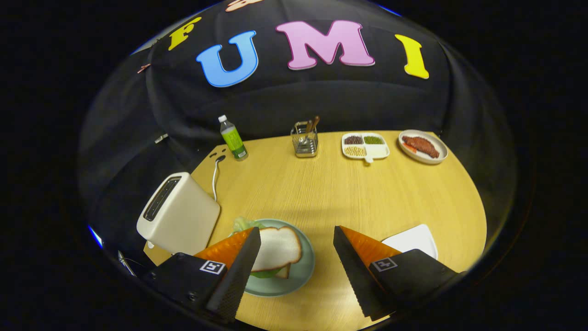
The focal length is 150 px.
How far does the white toaster near (177, 214) lie from the point of view of this shot (centimetres)? Return JSON.
=> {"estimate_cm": 21.9}
How far does the green-labelled bottle near (233, 137) lie from the point of view of this shot (centimetres)? Return JSON.
=> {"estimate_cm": 52.4}
How far does the white tray near (413, 239) lie from the point of view of this shot (centimetres)? Return JSON.
=> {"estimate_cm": 19.8}
How far does the grey-green plate near (301, 271) lie from the point of view of this shot (centimetres)? Return JSON.
=> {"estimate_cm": 20.7}
How far does the point at (401, 78) lie from the point of view of this shot (centimetres)? Return JSON.
=> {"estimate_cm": 39.9}
